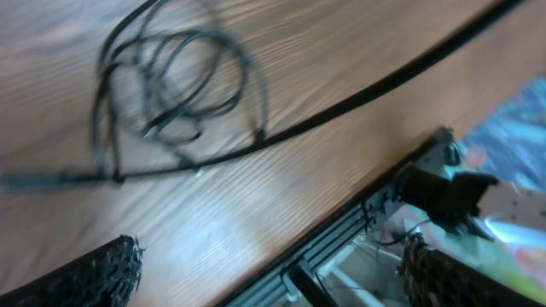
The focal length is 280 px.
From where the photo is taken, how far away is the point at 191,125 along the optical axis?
1.016 feet

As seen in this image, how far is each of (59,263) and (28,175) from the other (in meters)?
0.10

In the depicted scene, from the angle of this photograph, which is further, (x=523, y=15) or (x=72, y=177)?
(x=523, y=15)

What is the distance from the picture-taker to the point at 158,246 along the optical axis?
328mm

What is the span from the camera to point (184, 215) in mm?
334

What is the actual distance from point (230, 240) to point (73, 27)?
11.37 inches

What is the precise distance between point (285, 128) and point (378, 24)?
0.682 ft

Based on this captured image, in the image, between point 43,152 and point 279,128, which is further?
point 279,128

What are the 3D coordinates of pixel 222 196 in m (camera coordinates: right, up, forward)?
(-0.065, -0.054, 0.352)

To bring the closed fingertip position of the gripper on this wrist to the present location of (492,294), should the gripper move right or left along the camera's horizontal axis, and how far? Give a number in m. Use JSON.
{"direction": "right", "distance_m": 0.049}

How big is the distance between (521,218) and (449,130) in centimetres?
27.7

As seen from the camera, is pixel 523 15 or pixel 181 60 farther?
pixel 523 15

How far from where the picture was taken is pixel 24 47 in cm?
22.7

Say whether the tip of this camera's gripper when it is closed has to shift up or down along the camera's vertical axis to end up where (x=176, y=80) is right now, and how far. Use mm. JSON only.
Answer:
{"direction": "up", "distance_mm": 110}

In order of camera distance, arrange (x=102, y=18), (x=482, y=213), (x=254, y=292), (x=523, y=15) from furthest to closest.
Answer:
(x=523, y=15), (x=254, y=292), (x=482, y=213), (x=102, y=18)

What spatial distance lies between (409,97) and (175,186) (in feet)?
1.31

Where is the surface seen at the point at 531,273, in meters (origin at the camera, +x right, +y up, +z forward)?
(1.033, -0.479, 1.103)

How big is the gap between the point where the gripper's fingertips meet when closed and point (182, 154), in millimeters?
243

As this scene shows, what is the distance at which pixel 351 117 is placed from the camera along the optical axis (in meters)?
0.42

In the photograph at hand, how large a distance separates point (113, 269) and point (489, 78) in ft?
2.40

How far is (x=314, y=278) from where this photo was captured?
414 millimetres

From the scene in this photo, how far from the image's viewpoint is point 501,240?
12.22 inches

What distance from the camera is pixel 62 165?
10.28 inches

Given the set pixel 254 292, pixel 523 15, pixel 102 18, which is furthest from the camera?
pixel 523 15

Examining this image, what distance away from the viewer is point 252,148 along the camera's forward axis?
354mm

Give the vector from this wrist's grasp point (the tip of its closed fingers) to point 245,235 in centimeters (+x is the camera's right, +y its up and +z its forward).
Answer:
(-3.9, -8.0, 28.9)

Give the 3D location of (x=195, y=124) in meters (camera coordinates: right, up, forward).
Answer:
(-0.088, 0.034, 0.312)
